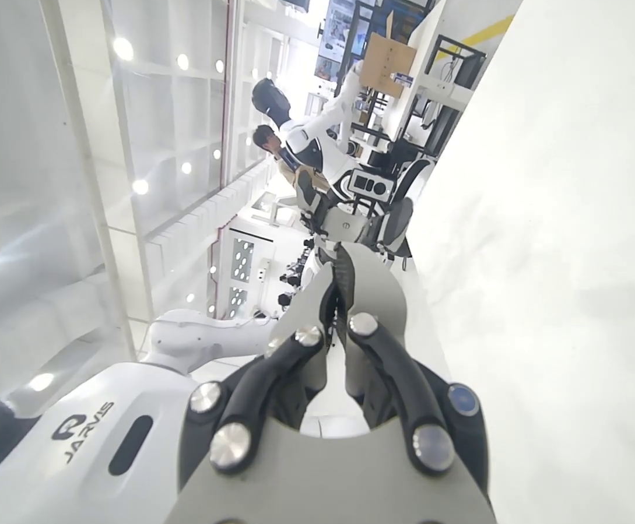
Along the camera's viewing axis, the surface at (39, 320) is 3.563 m out.
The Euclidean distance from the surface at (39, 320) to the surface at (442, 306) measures 4.841 m.
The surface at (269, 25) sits 4.705 m from the camera.
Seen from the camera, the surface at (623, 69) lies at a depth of 0.201 m.
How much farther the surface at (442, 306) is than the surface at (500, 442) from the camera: 0.160 m.
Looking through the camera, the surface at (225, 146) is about 5.521 m away.
